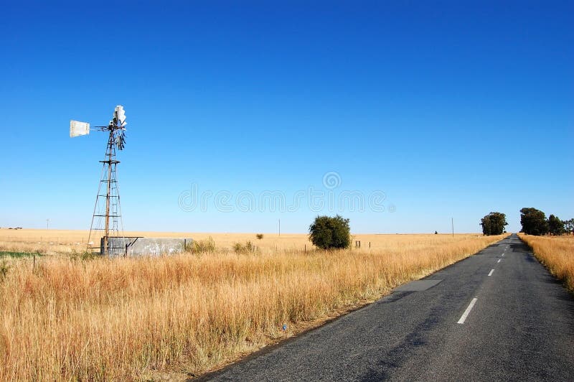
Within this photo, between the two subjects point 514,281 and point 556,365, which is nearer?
point 556,365

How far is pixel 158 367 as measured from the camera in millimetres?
5285

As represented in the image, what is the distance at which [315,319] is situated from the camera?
8562 mm

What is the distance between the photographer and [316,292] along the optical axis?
31.9 feet

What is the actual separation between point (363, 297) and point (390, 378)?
6.50 m

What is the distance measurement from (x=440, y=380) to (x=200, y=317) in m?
4.37

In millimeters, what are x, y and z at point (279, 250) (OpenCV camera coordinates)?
(-636, 4993, 29625)

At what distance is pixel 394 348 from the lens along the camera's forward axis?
6.00 m

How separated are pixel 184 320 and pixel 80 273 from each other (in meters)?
6.05

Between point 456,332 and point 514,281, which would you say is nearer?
point 456,332

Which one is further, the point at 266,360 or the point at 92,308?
the point at 92,308

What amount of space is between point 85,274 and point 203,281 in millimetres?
3562

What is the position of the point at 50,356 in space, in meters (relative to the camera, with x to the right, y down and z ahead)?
(-3.24, 2.27, 4.82)

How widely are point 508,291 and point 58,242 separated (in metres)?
54.3

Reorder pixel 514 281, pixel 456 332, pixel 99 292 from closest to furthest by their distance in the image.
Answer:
1. pixel 456 332
2. pixel 99 292
3. pixel 514 281

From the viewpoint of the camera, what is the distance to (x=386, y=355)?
5676mm

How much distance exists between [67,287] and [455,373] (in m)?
9.91

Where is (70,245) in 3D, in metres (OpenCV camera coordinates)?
(-23.75, 6.03, 38.56)

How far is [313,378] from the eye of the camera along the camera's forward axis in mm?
4766

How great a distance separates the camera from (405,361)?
5.37m

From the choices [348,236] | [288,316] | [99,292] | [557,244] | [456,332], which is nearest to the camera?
[456,332]

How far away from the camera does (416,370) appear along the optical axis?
4.98 meters

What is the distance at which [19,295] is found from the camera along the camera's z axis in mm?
8625
